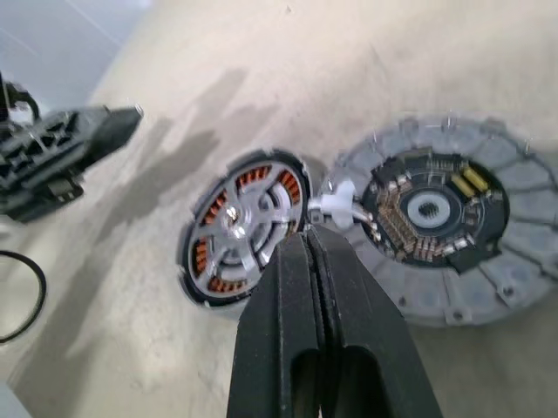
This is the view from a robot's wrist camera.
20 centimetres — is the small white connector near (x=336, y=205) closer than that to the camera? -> yes
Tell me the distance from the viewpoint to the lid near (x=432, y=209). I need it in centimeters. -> 11.6 centimetres
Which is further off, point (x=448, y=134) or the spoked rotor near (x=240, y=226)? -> the spoked rotor near (x=240, y=226)
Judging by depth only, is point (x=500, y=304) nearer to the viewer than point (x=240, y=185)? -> yes
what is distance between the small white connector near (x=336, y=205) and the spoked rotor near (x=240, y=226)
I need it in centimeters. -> 6.9 centimetres
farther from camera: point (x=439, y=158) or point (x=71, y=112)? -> point (x=71, y=112)
